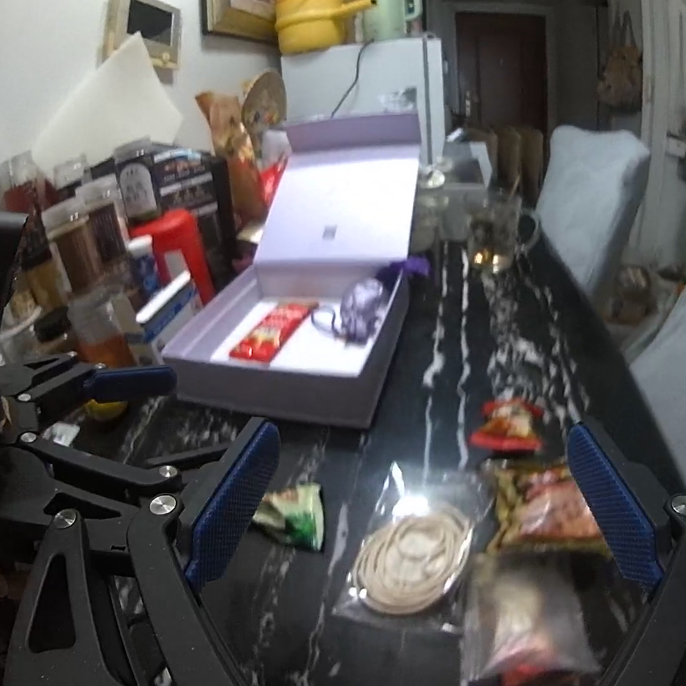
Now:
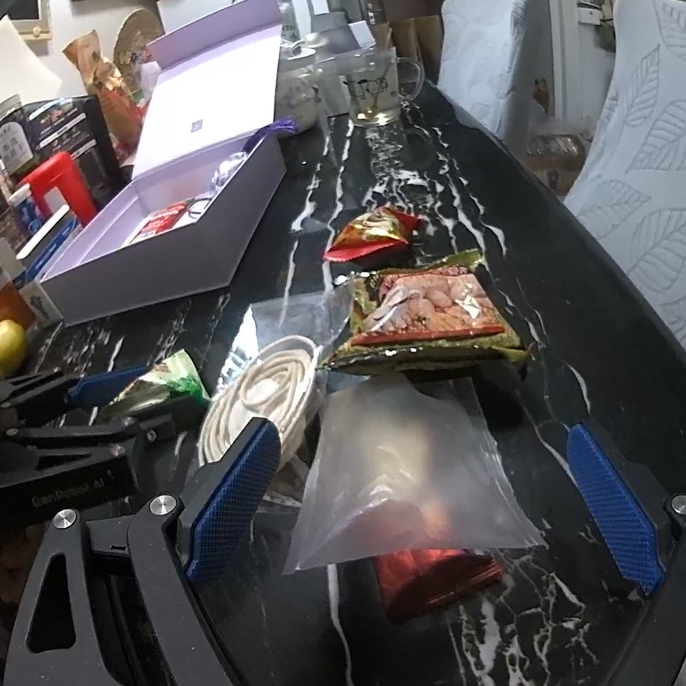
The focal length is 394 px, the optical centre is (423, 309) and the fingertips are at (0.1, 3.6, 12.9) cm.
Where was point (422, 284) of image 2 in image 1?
[562, 496]
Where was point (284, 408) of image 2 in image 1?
[443, 564]
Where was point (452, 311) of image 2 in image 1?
[578, 520]
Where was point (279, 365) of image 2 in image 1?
[429, 523]
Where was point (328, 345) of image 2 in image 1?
[478, 522]
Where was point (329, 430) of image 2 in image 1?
[478, 583]
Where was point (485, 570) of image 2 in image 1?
[567, 677]
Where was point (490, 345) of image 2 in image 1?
[597, 546]
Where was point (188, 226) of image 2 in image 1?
[349, 375]
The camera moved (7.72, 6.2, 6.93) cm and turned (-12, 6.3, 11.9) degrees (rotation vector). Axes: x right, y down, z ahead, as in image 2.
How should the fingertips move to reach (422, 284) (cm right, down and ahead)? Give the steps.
In image 1: (562, 496)
Lens distortion: too large to triangulate
Estimated depth ≈ 16.8 cm
Right of the camera = (x - centre x) × depth / focal length = (422 - 423) × 16.8 / 394 = 0.0 cm
Down from the camera = (y - centre y) × depth / focal length = (284 - 309) × 16.8 / 394 = -1.1 cm
From the fingertips = (right, down, depth) - fingertips = (0.0, -1.1, 16.8) - (0.1, 3.6, 12.9) = (-0.1, -4.7, 3.9) cm
Between the fingers? no
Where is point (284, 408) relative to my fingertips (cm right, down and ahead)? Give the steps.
In image 1: (443, 564)
Lens distortion: too large to triangulate
Estimated depth ≈ 15.5 cm
Right of the camera ≈ -5.9 cm
Down from the camera ≈ 4.2 cm
From the fingertips = (right, down, depth) - fingertips = (-5.9, 4.2, 15.5) - (0.1, 3.6, 12.9) = (-6.0, 0.6, 2.6) cm
Between the fingers? no
